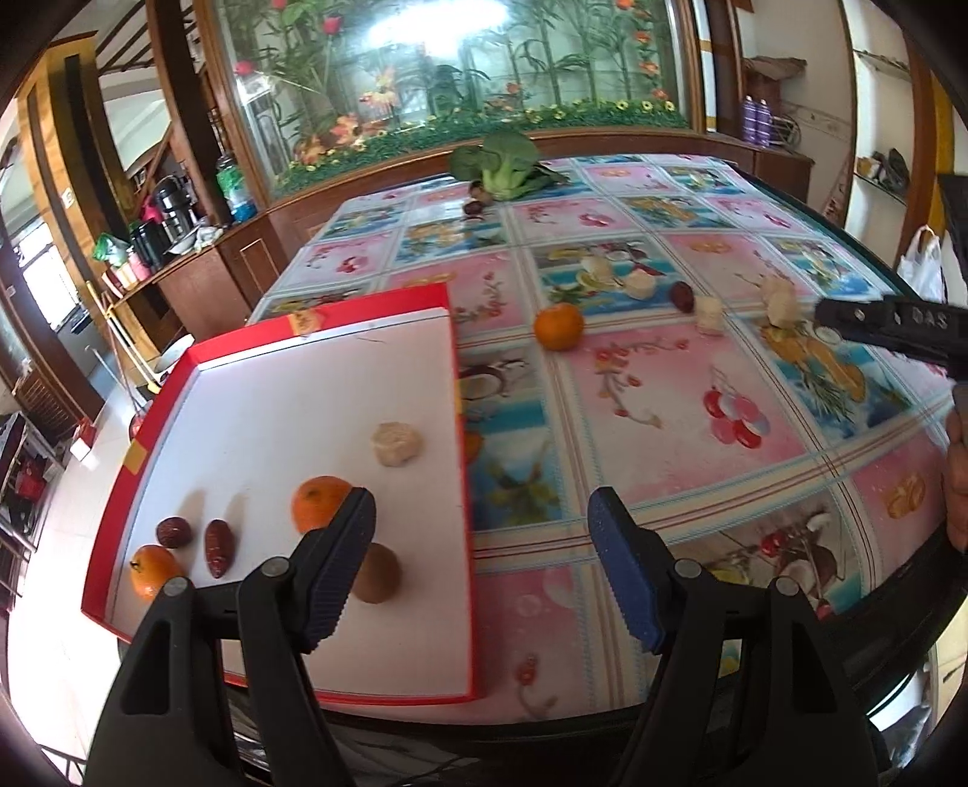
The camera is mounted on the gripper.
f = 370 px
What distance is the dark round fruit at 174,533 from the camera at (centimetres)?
14.8
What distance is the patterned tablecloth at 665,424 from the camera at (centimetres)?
17.5
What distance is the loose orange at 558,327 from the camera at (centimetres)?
21.1
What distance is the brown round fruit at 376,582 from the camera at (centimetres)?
12.6
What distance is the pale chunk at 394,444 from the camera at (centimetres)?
17.6
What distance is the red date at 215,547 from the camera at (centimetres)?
14.2
